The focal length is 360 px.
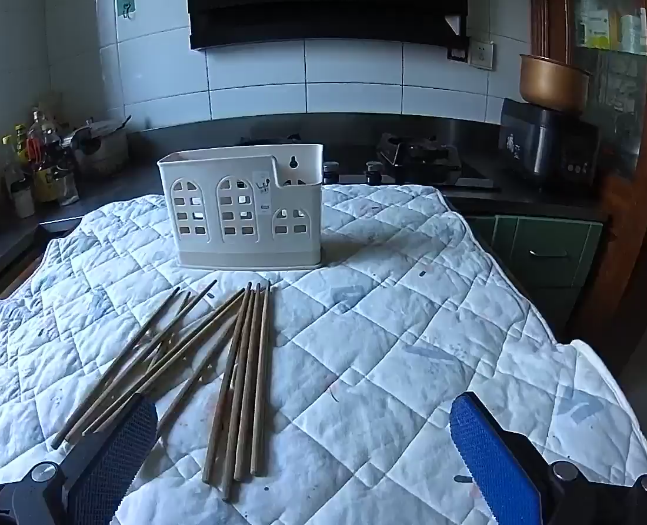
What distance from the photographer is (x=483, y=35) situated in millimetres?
1026

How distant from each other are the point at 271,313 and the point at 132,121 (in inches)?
44.78

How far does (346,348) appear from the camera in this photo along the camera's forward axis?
0.323 m

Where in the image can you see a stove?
(419, 160)

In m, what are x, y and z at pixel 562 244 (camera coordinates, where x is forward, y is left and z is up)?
(0.830, -0.648, 0.062)

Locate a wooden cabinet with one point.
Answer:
[613, 72]

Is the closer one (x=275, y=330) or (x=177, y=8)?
(x=275, y=330)

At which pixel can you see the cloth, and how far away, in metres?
(419, 336), 0.338 metres

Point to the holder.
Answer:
(243, 213)

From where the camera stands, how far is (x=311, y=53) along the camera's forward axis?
41.89 inches

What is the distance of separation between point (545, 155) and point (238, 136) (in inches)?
37.69

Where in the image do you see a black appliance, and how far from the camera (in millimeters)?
(549, 142), 786 millimeters

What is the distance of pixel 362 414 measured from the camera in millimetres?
257

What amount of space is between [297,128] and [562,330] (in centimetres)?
110.9

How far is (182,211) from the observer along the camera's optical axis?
417 millimetres

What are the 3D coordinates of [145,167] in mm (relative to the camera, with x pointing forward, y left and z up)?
(1076, 584, 329)

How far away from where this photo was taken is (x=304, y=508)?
189 mm

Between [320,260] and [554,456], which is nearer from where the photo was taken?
[554,456]

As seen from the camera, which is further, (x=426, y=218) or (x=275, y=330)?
(x=426, y=218)

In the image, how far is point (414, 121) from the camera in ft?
3.839

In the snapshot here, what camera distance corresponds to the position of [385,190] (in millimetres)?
709

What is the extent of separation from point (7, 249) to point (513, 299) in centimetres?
98.6

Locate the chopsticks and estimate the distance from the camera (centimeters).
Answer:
(207, 365), 29.9 centimeters
